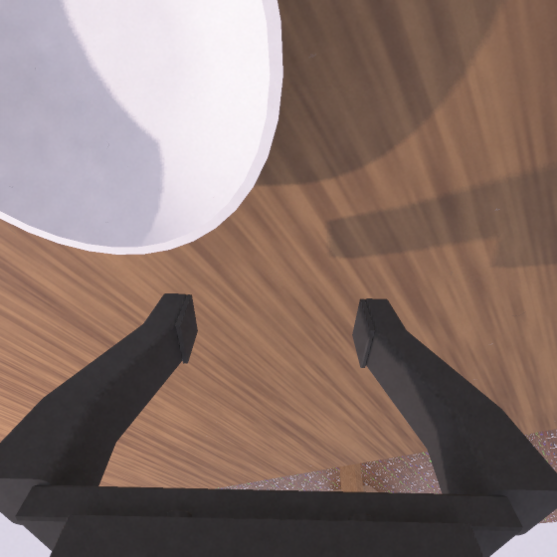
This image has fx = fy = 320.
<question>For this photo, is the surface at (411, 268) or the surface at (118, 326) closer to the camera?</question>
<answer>the surface at (411, 268)</answer>
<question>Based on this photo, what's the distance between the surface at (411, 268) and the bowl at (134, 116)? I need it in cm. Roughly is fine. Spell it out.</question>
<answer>thirteen centimetres</answer>
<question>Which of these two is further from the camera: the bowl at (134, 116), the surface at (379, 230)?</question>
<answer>the surface at (379, 230)</answer>
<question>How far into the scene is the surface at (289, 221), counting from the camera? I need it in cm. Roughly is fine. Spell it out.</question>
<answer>fourteen centimetres</answer>
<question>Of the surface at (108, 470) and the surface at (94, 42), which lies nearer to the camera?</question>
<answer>the surface at (94, 42)</answer>
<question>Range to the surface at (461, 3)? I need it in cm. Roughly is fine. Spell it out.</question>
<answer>nine centimetres</answer>
